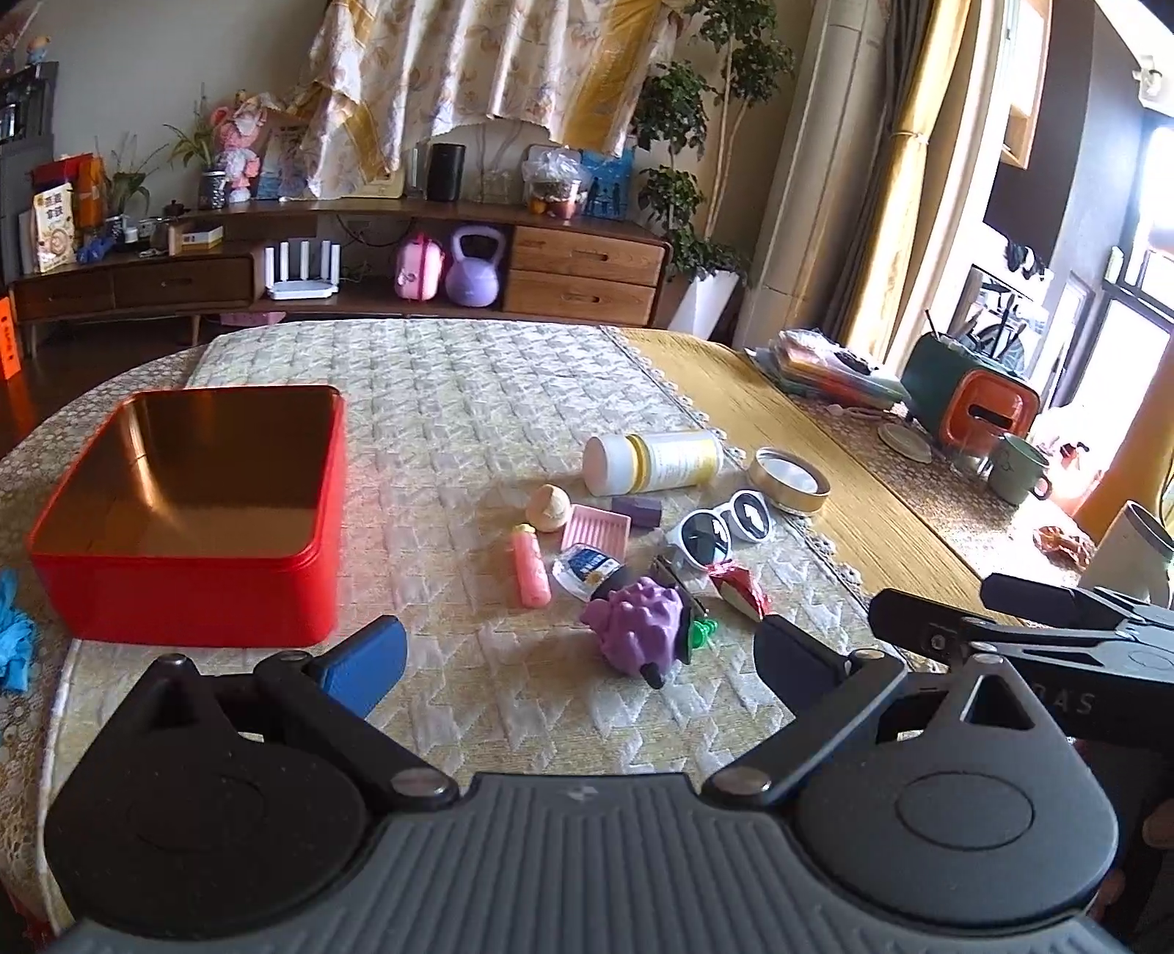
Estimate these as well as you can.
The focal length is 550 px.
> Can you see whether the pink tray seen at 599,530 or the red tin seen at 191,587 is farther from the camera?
pink tray
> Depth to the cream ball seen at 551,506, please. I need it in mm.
361
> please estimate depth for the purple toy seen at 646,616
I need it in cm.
26.6
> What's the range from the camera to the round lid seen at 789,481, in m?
0.458
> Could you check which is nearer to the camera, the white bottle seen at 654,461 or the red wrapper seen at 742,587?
red wrapper
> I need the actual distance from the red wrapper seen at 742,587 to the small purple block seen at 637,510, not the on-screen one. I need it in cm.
9.7
